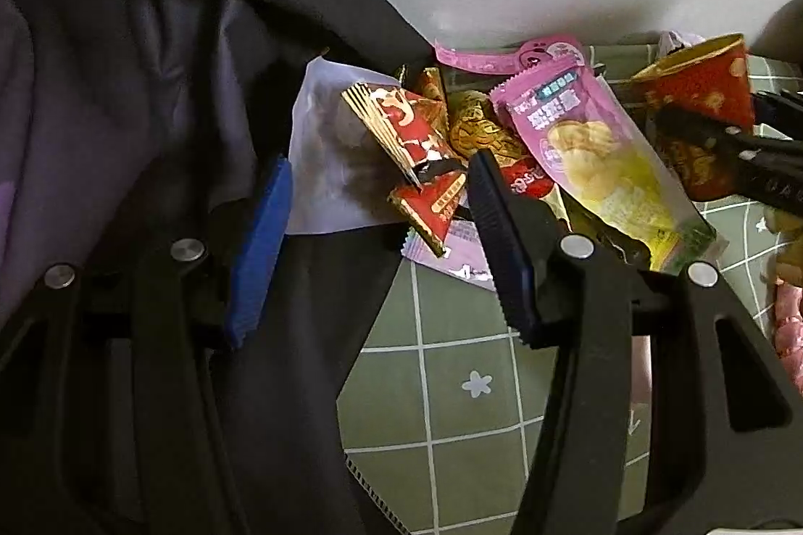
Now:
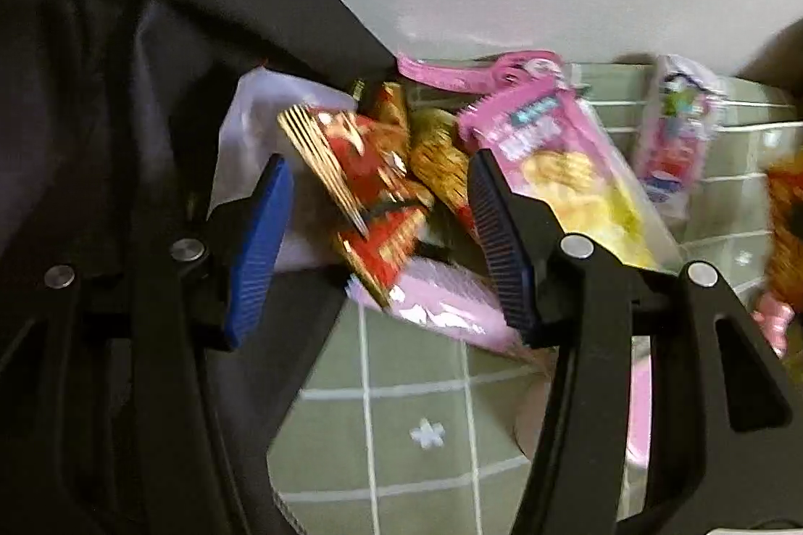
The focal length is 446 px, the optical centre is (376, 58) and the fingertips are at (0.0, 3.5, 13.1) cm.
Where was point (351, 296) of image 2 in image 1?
[405, 254]
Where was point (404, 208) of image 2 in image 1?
[450, 172]
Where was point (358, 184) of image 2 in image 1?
[411, 147]
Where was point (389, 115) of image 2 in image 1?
[431, 94]
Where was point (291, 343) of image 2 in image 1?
[355, 297]
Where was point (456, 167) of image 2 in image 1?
[490, 137]
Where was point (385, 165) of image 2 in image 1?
[433, 132]
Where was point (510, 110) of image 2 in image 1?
[535, 86]
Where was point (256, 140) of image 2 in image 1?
[318, 119]
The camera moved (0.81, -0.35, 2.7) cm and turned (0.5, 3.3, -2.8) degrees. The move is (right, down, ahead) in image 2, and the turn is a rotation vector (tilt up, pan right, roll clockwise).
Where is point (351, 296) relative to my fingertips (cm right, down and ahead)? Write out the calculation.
Match in image 1: (405, 254)
Lens distortion: too large to triangulate
Depth ≈ 16.8 cm
Right of the camera ≈ -1.0 cm
Down from the camera ≈ 10.0 cm
From the fingertips = (right, down, depth) - fingertips = (-1.0, 10.0, 16.8) - (0.0, 3.5, 13.1) = (-1.0, 6.5, 3.7) cm
Between the fingers? no
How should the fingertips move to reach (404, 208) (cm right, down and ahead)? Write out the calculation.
Match in image 1: (450, 172)
Lens distortion: small
Without the rotation = (450, 172) rotated by (-0.5, -3.3, 2.8) degrees = (418, 178)
Disparity in y = 178 - 208 = -30 px
Pixels from centre = 178 - 58 = 120 px
Depth = (focal length · move down - pixels from centre · move ahead) / disparity = (446 · (-0.35) - 120 · 2.7) / (-30) = (-156.1 - 324) / (-30) = -480.1 / (-30) = 16.0 cm
Right of the camera ≈ 1.1 cm
Down from the camera ≈ 5.6 cm
From the fingertips = (right, down, depth) - fingertips = (1.1, 5.6, 16.0) - (0.0, 3.5, 13.1) = (1.1, 2.1, 2.9) cm
Between the fingers? no
